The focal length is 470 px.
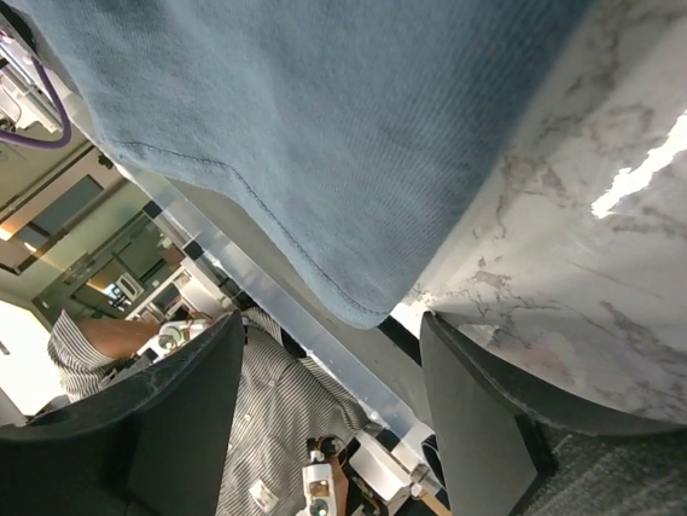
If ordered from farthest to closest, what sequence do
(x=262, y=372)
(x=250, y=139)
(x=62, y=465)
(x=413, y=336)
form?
(x=262, y=372) → (x=413, y=336) → (x=250, y=139) → (x=62, y=465)

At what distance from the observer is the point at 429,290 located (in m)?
0.134

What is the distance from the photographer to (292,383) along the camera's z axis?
3.146 ft

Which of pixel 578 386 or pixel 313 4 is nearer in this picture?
pixel 313 4

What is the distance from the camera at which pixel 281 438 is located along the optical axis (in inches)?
36.13

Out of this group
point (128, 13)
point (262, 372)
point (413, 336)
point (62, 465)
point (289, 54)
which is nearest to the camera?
point (62, 465)

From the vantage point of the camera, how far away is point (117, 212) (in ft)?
17.801

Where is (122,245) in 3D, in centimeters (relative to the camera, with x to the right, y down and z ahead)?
(-252.7, -13.7, 534.5)

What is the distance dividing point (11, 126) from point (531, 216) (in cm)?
153.4

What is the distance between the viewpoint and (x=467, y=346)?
11.3 centimetres

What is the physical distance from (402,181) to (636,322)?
0.042 metres

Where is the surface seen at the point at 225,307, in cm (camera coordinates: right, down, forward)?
(-25.1, 10.5, 99.9)

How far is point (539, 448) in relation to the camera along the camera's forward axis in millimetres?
64

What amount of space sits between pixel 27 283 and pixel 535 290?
20.266 feet

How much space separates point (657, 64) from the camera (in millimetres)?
42

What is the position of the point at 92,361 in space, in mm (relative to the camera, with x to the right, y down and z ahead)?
(-500, 207, 926)

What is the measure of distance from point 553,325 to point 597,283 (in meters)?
0.023

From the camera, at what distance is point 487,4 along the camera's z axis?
0.041 meters

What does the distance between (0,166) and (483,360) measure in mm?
6218

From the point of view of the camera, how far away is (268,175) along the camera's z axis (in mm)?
133

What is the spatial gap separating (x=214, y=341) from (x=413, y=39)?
0.089 m

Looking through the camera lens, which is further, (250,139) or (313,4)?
(250,139)

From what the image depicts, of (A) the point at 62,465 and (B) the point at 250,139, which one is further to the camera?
(B) the point at 250,139
